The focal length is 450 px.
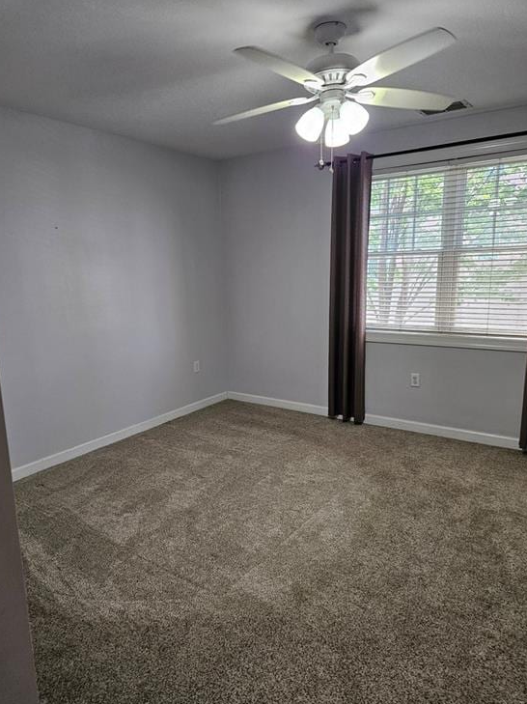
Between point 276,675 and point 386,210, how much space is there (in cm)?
330

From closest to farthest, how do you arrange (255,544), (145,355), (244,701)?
(244,701) < (255,544) < (145,355)

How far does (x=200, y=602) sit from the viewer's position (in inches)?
76.6

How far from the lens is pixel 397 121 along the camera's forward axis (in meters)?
3.33

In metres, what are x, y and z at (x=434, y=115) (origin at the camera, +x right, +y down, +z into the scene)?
(1.22, -1.68, 3.21)

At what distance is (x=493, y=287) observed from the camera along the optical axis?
339 centimetres

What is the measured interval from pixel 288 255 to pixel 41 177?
6.97 ft

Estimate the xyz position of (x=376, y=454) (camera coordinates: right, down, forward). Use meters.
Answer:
(0.86, 0.77, 3.42)

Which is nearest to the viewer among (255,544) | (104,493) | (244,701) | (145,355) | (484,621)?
(244,701)

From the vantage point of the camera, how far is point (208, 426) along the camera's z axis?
13.4 ft

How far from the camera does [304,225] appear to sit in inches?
162

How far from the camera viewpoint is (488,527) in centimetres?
246

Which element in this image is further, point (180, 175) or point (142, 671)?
point (180, 175)

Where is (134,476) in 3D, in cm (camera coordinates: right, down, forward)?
(-89, 86, 314)

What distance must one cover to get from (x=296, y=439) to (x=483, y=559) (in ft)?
5.75

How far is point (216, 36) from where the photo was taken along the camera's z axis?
2.00 metres

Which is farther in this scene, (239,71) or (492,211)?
(492,211)

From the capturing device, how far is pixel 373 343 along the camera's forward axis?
155 inches

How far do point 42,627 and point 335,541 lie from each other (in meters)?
1.37

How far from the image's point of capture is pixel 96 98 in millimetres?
2710

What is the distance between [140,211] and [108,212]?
1.04 ft

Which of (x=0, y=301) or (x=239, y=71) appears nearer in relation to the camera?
(x=239, y=71)

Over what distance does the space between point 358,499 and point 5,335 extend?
2.50 meters
